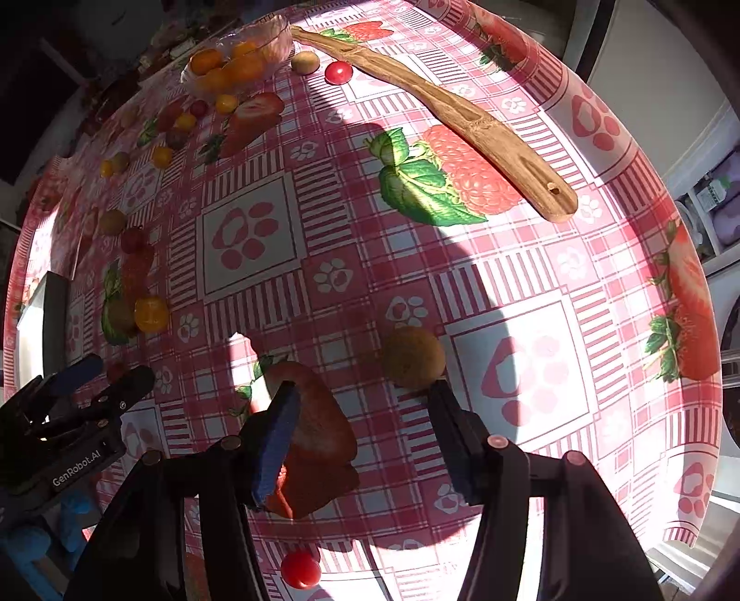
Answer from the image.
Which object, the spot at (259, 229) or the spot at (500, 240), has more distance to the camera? The farther one is the spot at (259, 229).
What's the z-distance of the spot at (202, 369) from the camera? 14.6 centimeters from the camera.
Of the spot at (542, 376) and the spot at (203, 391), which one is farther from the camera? I think the spot at (203, 391).
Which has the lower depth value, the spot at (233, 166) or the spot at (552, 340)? The spot at (552, 340), by the look of it.
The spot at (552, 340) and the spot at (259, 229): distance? approx 17.3 centimeters
